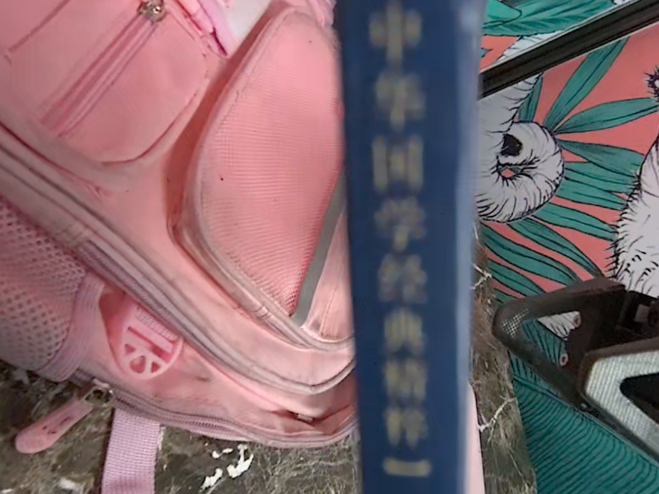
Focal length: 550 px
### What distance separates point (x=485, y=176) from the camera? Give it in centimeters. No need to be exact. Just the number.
93

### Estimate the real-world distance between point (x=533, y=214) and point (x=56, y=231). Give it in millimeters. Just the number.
776

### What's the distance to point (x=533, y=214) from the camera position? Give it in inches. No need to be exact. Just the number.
34

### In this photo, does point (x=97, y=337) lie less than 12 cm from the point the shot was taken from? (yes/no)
No.

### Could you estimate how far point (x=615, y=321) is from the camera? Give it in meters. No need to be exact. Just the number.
0.27

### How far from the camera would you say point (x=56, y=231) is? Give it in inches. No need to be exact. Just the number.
9

